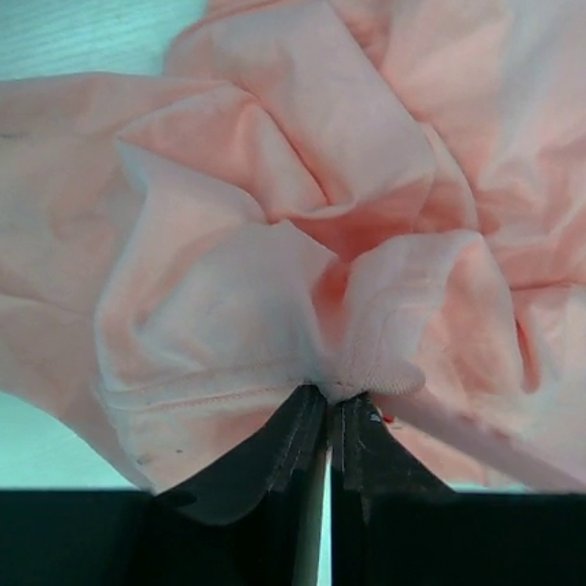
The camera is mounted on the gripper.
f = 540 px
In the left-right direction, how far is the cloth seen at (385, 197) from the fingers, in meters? 0.021 m right.
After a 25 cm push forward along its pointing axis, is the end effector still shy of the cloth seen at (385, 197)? No.
